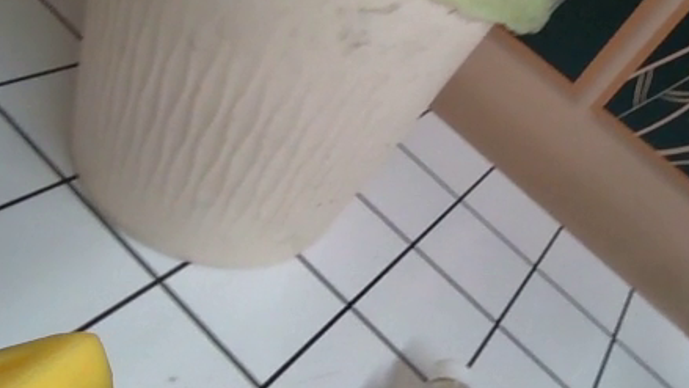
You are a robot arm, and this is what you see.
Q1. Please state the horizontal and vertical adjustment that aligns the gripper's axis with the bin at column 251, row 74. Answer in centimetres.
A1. Left by 8.1 centimetres, down by 3.9 centimetres

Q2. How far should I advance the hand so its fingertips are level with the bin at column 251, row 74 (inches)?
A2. 9.1 inches

